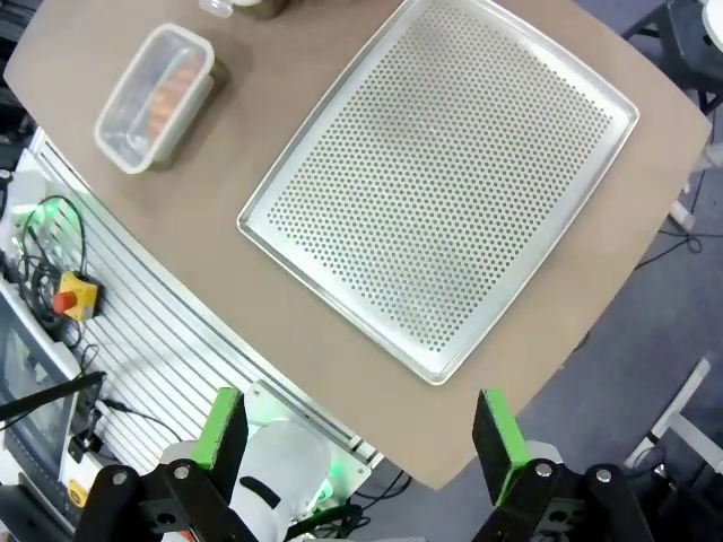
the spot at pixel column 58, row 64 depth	54 cm.
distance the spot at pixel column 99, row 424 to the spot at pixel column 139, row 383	18 cm.
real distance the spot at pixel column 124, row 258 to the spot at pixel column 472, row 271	62 cm.
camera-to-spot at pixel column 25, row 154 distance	72 cm.
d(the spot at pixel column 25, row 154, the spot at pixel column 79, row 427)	67 cm.
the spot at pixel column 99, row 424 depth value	73 cm.
